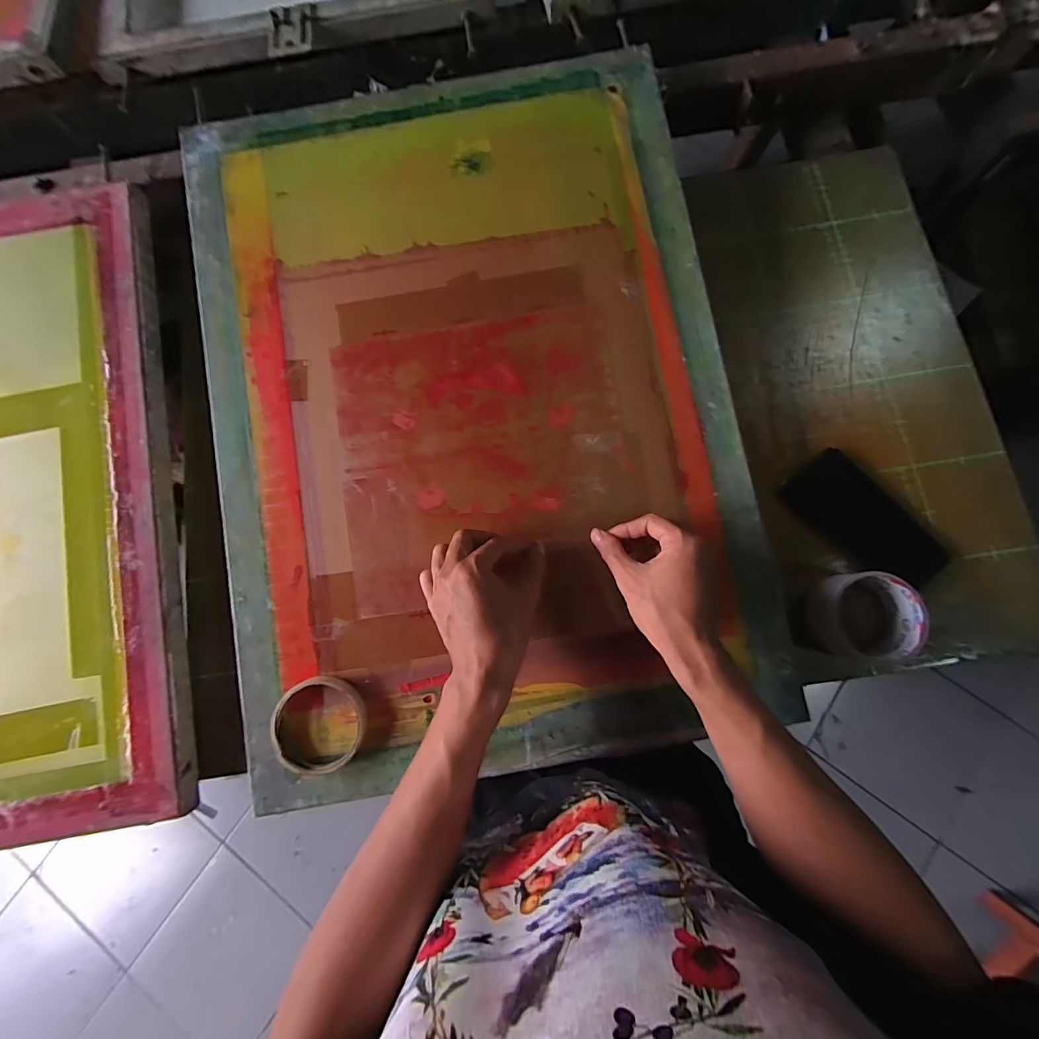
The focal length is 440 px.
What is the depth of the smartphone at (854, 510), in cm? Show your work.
Edge pixels: (798, 467), (931, 582)
Physical size across the line of sight: about 18.4 cm
Size in pixels = sqrt((931 - 798)^2 + (582 - 467)^2) = 176 px
Distance from the camera = focal length * physical size / size in pixels = 440 * 18.4 / 176 = 46.0 cm
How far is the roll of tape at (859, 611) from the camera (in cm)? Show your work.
Edge pixels: (804, 615), (929, 615)
Physical size across the line of sight: about 12.2 cm
Size in pixels = 929 - 804 = 125 px
Distance from the camera = focal length * physical size / size in pixels = 440 * 12.2 / 125 = 42.9 cm
